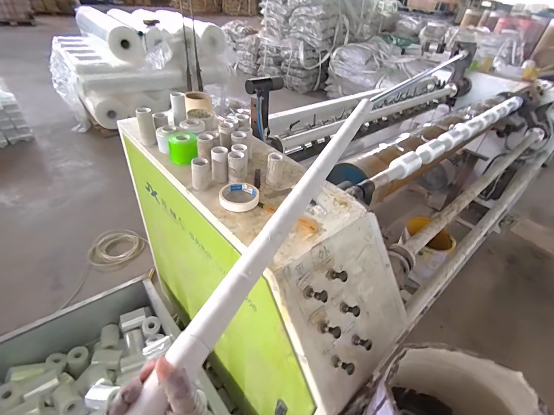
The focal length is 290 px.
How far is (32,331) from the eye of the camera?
3.813 feet

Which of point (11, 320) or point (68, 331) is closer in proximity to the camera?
point (68, 331)

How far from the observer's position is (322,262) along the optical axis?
58.9cm

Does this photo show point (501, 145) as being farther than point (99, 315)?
Yes

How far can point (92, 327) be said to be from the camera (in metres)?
1.30

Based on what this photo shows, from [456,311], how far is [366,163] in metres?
1.49

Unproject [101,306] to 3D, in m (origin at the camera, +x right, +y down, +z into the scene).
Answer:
(-0.795, 0.450, 1.302)

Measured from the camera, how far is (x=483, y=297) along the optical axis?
6.108 feet

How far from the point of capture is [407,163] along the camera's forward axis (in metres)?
1.04

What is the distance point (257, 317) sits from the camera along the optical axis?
104.9 centimetres

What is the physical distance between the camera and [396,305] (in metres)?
0.74

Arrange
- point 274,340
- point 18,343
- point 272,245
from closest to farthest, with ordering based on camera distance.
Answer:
point 272,245, point 274,340, point 18,343

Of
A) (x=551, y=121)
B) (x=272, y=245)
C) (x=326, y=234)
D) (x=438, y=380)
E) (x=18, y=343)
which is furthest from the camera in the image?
(x=551, y=121)

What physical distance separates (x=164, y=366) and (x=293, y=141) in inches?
41.81

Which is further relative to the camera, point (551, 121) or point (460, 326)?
point (551, 121)

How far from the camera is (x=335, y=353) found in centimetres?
59.5

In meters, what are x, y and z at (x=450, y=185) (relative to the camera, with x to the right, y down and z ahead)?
(1.471, -0.189, 2.428)

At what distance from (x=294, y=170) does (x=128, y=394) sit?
63.8 centimetres

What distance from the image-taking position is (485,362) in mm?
611

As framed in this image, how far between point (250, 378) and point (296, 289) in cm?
64.2

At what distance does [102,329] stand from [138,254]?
0.66m

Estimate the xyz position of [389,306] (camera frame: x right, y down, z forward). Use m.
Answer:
(0.282, 0.249, 0.716)

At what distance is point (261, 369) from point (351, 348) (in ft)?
1.63
